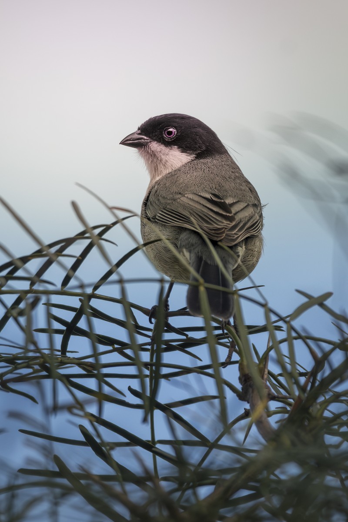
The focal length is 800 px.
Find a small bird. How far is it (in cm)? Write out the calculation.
Location: (196, 209)
Edge pixels: (167, 115), (231, 315)
Size in pixels = sqrt((231 - 167)^2 + (315 - 115)^2) = 210 px
Actual size: about 6.8 cm
Distance = focal length * actual size / size in pixels = 800 * 6.8 / 210 = 25.9 cm
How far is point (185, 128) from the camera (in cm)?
33.1
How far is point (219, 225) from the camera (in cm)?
23.2
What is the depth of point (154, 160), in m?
0.326
